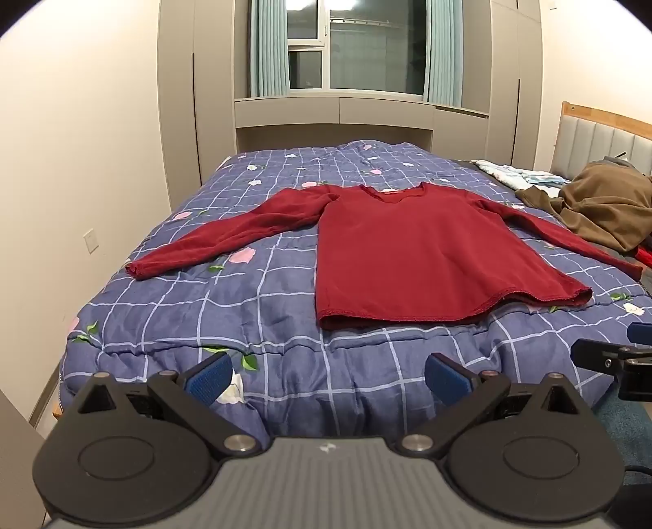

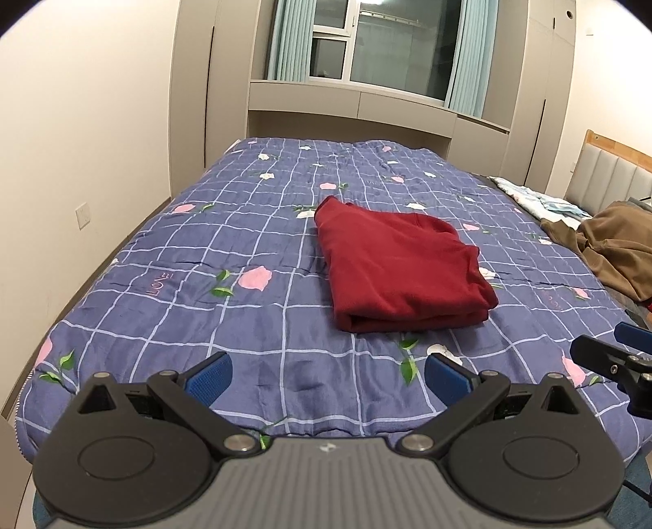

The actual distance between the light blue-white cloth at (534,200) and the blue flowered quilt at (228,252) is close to 1.401 m.
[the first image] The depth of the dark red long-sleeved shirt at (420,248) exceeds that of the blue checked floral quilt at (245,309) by 0.099 m.
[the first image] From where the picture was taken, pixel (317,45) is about 2.030 m away.
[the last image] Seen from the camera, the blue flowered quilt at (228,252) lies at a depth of 0.417 m.
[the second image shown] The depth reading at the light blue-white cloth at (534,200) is 1.177 m.
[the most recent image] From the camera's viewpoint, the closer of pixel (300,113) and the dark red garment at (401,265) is the dark red garment at (401,265).
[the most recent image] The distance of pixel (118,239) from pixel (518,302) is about 1.717 m.
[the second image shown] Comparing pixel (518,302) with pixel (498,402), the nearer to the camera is pixel (498,402).
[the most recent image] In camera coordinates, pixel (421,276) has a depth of 0.334 m.
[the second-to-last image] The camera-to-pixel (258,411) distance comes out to 0.237 m.
